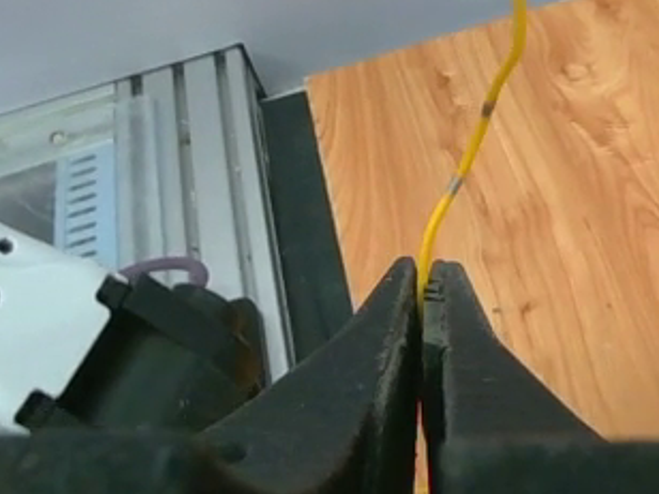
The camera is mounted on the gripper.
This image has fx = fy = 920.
| depth order the point at 249,424 vs the point at 456,146 - farther | the point at 456,146 |
| depth at the point at 41,330 | 33.0 centimetres |
| real distance the point at 456,146 to the point at 159,411 | 27.1 centimetres |
| the point at 272,120 vs the point at 67,443 closest | the point at 67,443 |
| the point at 67,443 ↔ the point at 144,234 distance | 54.2 centimetres |
| viewer distance to the point at 159,411 | 34.3 centimetres |
| measured distance the point at 272,120 to the point at 249,424 | 54.0 centimetres |
| measured depth of the point at 144,234 | 56.9 centimetres |
